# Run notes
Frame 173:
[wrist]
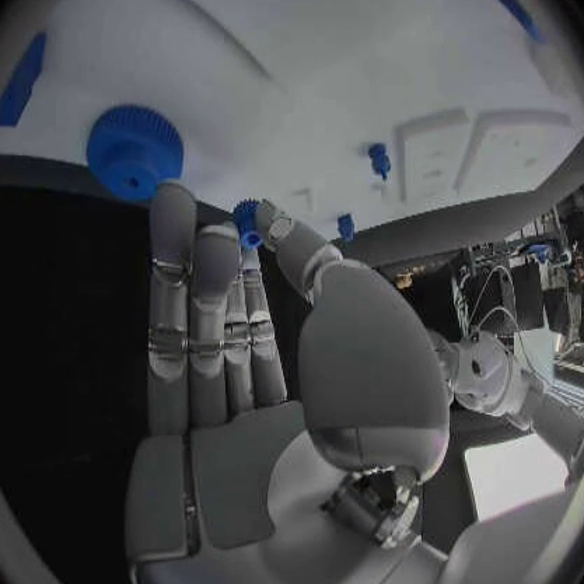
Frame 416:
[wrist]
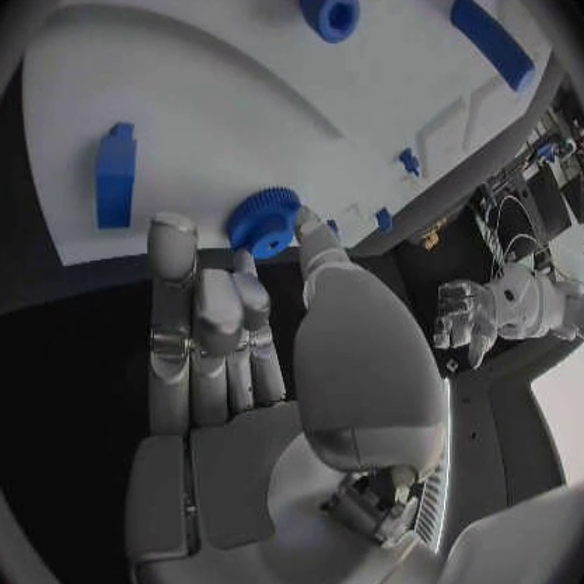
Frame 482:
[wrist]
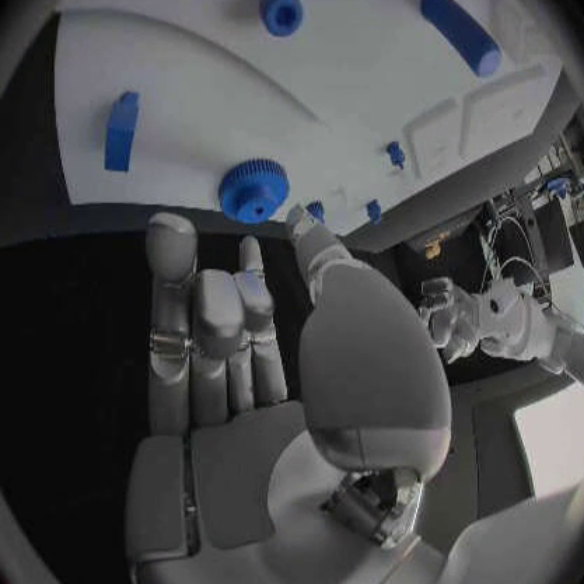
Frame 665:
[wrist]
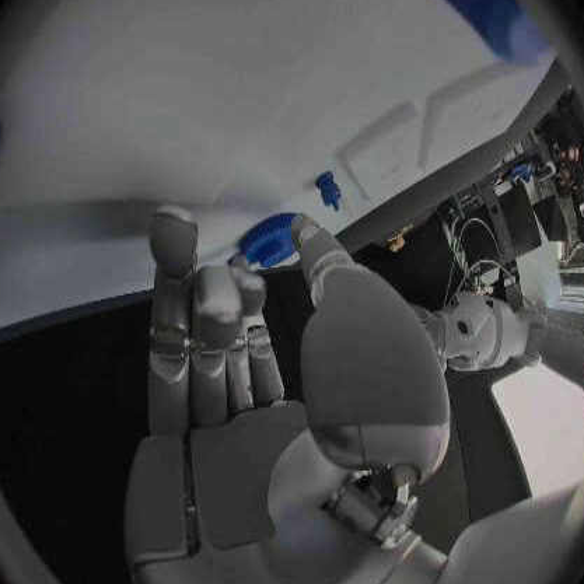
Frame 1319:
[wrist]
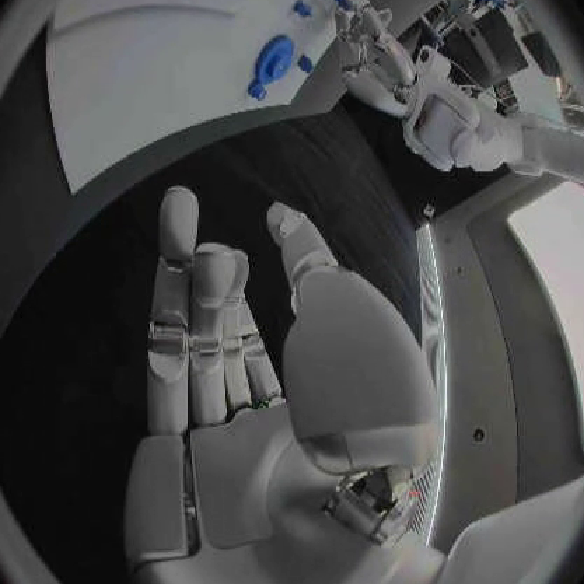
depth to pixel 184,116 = 14.9 cm
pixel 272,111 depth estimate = 31.6 cm
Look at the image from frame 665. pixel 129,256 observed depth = 8.9 cm
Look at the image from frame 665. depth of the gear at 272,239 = 15.3 cm
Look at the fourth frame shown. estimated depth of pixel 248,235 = 14.5 cm
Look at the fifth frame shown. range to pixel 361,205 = 144.9 cm
